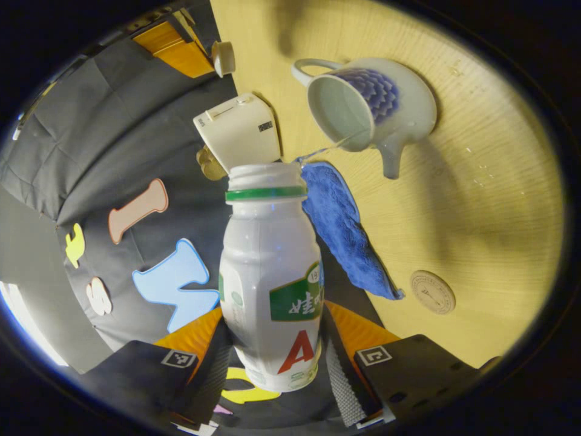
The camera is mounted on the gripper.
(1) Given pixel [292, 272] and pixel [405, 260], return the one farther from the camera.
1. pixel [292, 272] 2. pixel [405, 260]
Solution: 2
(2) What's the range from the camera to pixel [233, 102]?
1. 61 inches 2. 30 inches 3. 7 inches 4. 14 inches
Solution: 4
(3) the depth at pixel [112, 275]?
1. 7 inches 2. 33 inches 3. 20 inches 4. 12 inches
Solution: 3
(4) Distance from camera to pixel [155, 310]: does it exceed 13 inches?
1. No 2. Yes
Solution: 2
